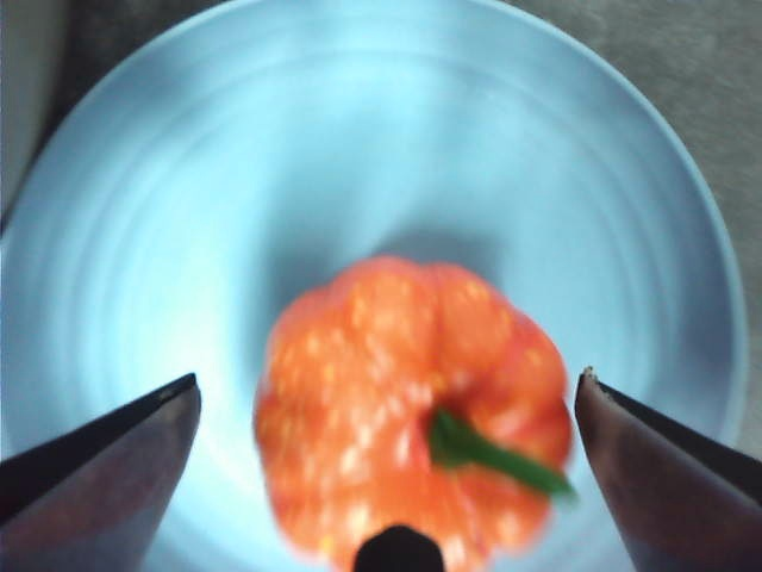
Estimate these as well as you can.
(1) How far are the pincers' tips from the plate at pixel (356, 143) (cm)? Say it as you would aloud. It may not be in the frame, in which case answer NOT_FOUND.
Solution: Eight centimetres
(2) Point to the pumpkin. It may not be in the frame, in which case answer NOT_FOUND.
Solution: (410, 405)
